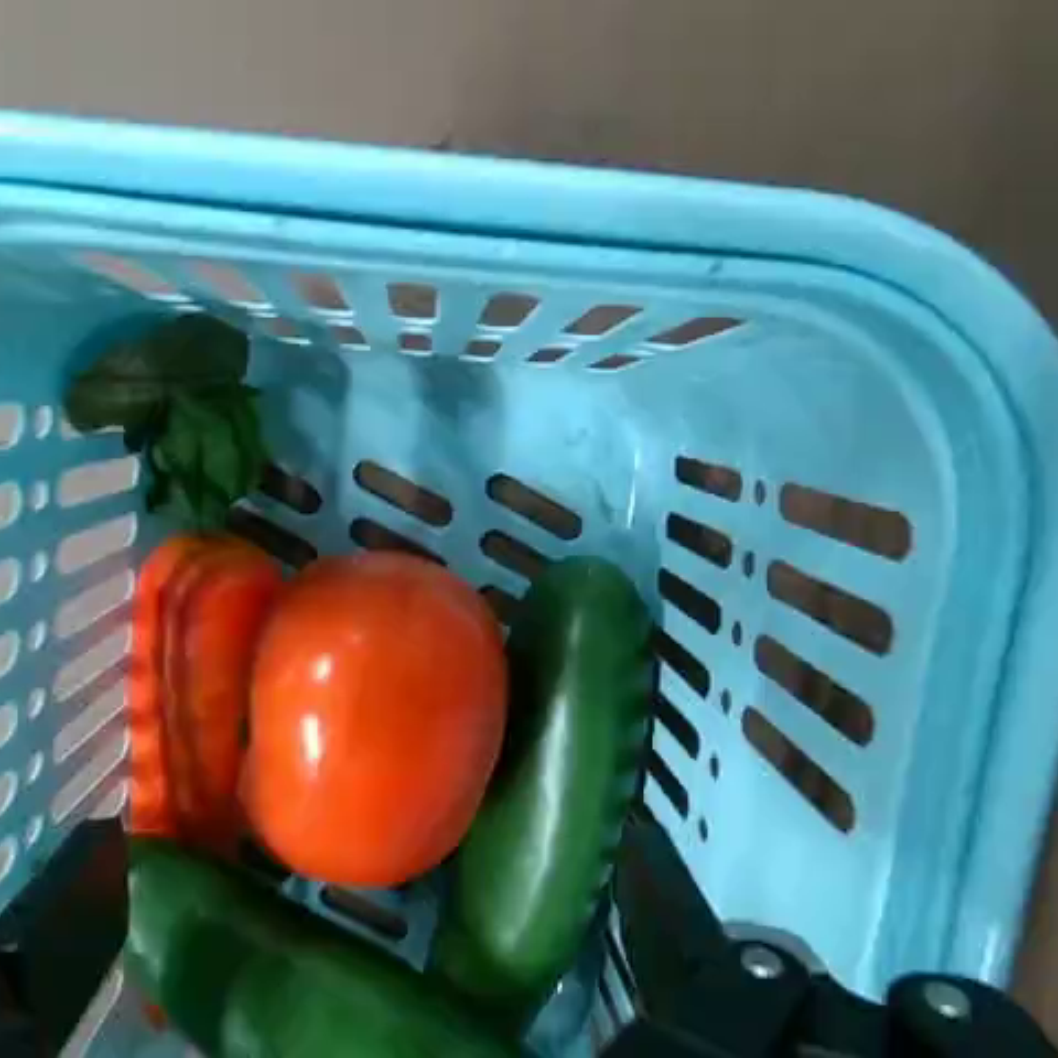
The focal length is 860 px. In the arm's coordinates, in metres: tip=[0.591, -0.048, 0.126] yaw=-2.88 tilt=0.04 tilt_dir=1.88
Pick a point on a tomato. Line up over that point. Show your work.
Tomato: at (382, 666)
Where the gripper would land: (391, 725)
Gap right in the picture ~ -0.003 m
Gap up in the picture ~ 0.013 m
Picture right, in the arm's axes = (cos(yaw), sin(yaw)) = (cos(-2.88), sin(-2.88)) = (-0.966, -0.259)
Picture up, in the arm's axes = (-sin(yaw), cos(yaw)) = (0.259, -0.966)
Move = gap right * picture right + gap up * picture up = -0.003 * (-0.966, -0.259) + 0.013 * (0.259, -0.966) = (0.006, -0.012) m
Target = tip + move = (0.591, -0.048) + (0.006, -0.012) = (0.597, -0.060) m
Length of the move = sqrt(0.006**2 + (-0.012)**2) = 0.013 m
Lined up before moving (within 0.02 m)? 0.013 < 0.02, so yes
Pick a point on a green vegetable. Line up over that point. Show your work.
Green vegetable: at (534, 865)
Where the gripper would land: (391, 725)
Gap right in the picture ~ 0.038 m
Gap up in the picture ~ -0.053 m
Picture right, in the arm's axes = (cos(yaw), sin(yaw)) = (cos(-2.88), sin(-2.88)) = (-0.966, -0.259)
Picture up, in the arm's axes = (-sin(yaw), cos(yaw)) = (0.259, -0.966)
Move = gap right * picture right + gap up * picture up = 0.038 * (-0.966, -0.259) + (-0.053) * (0.259, -0.966) = (-0.050, 0.041) m
Target = tip + move = (0.591, -0.048) + (-0.050, 0.041) = (0.541, -0.007) m
Length of the move = sqrt((-0.050)**2 + 0.041**2) = 0.065 m
Lined up before moving (within 0.02 m)? 0.065 >= 0.02, so no
